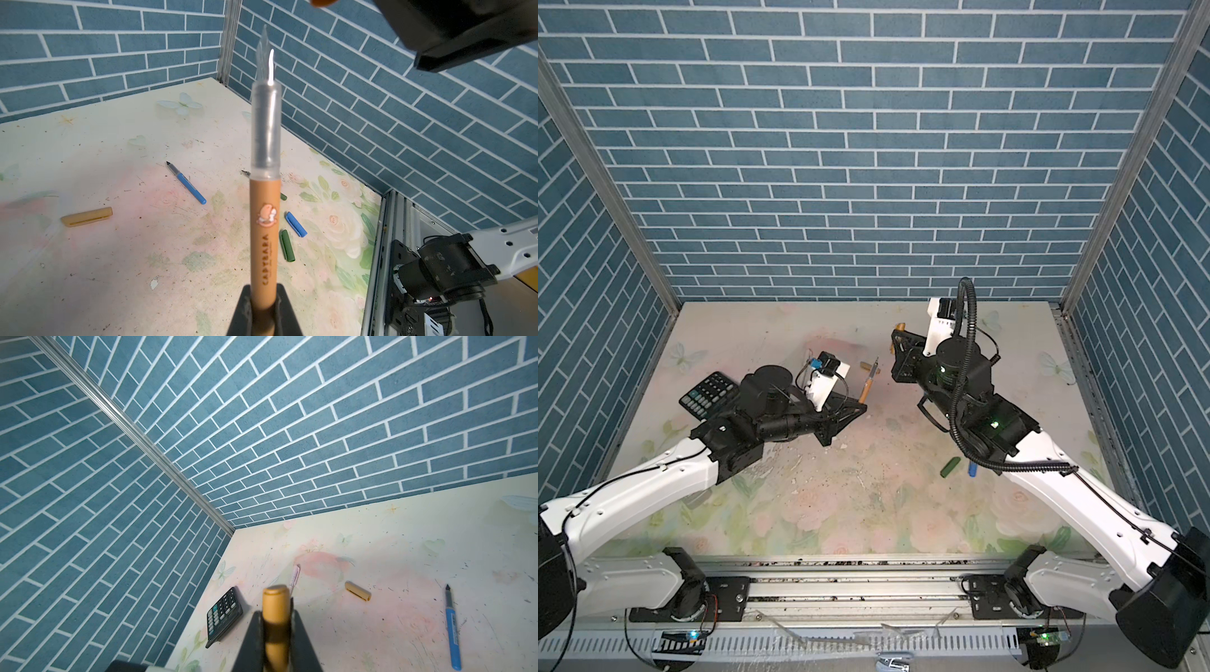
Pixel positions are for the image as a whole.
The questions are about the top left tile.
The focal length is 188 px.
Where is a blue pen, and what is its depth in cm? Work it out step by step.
Location: (188, 183)
Opposite edges: (166, 161), (205, 203)
Size in the image = √((205 - 166)² + (203 - 161)²) = 57 px
Real size ≈ 12.3 cm
Depth = focal length × real size / size in the image = 188 × 12.3 / 57 = 40.6 cm
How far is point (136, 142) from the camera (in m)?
0.41
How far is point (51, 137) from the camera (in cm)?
35.4
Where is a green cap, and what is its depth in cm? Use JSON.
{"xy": [287, 245], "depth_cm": 36.2}
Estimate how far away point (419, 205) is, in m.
0.61
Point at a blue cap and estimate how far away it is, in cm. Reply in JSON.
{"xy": [295, 223], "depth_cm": 39.9}
